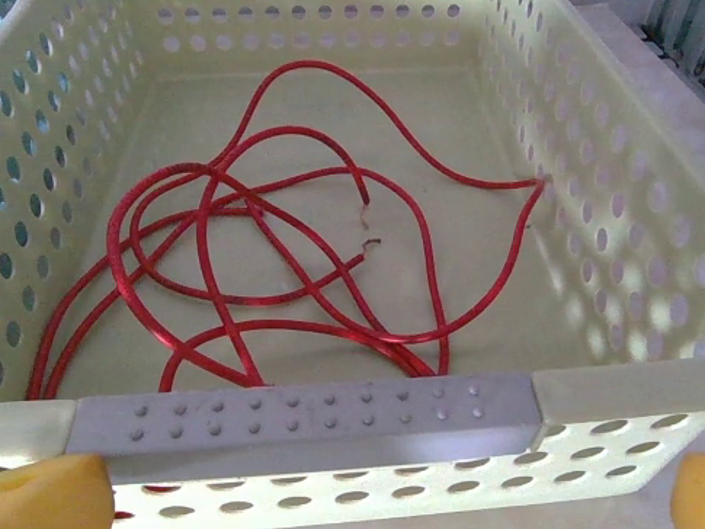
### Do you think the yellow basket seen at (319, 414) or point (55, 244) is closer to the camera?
yellow basket seen at (319, 414)

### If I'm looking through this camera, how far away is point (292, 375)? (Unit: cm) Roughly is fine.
20

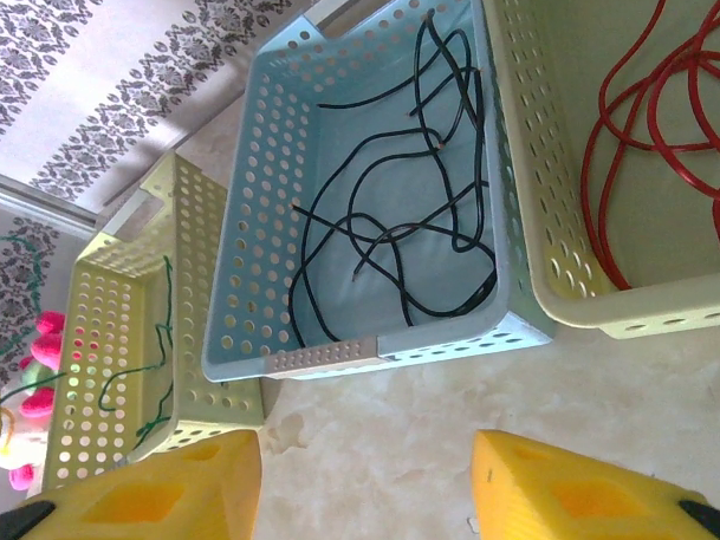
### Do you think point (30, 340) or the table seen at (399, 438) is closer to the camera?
table seen at (399, 438)

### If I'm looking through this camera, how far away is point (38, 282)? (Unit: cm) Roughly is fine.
77

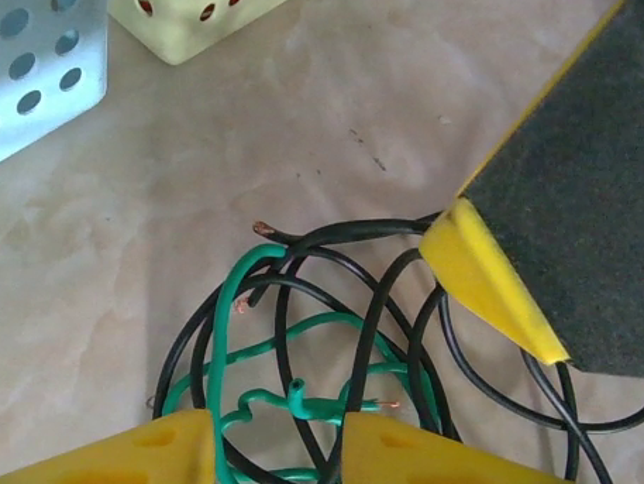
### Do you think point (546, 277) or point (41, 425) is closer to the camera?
point (546, 277)

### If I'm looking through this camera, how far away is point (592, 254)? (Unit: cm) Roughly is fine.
8

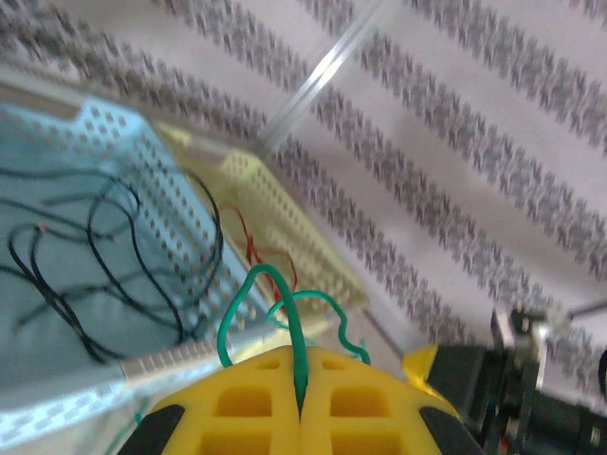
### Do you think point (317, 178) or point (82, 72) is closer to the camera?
point (82, 72)

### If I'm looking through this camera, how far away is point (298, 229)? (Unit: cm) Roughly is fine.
55

